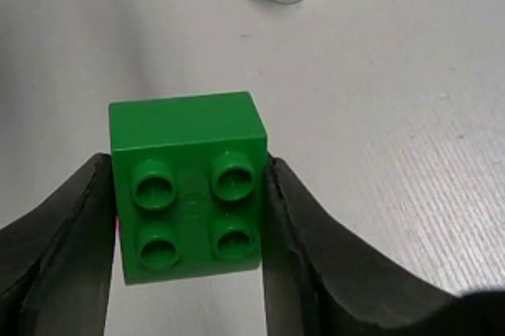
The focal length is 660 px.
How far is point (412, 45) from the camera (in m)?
0.378
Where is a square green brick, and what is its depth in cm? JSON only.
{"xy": [188, 184], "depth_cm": 13.5}
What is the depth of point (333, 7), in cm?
40.0
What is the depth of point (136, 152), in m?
0.130
